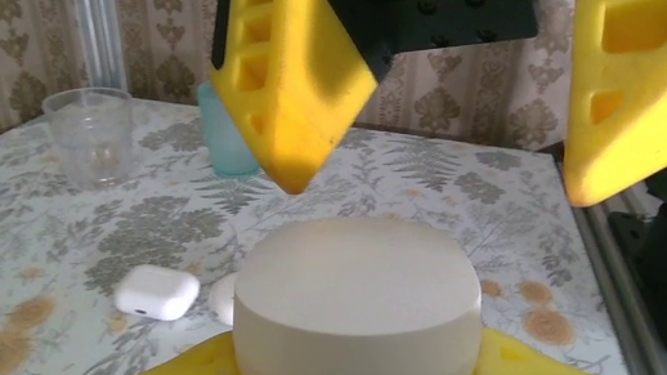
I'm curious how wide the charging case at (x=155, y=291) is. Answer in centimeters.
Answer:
4.0
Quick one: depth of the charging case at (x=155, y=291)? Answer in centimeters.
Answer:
37.1
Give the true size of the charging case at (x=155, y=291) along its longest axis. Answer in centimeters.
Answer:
6.0
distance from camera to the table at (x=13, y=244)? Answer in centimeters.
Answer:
44.1
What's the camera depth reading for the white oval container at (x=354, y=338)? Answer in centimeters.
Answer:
6.2
